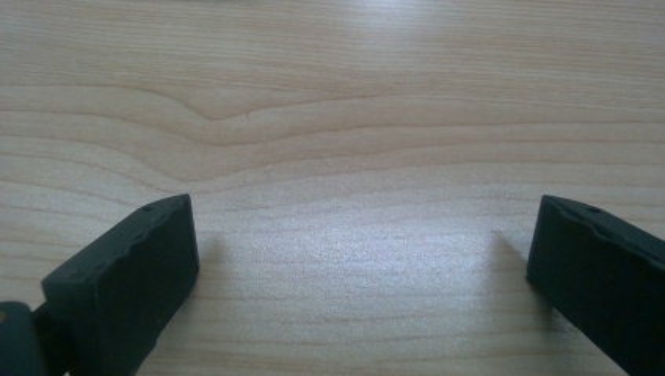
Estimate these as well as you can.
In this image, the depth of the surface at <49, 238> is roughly 10 centimetres.
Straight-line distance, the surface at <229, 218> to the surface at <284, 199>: 2 centimetres.
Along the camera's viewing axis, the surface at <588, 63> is 13 centimetres out.
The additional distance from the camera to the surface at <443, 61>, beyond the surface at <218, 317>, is 4 centimetres.
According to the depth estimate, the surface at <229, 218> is 10 centimetres from the camera.
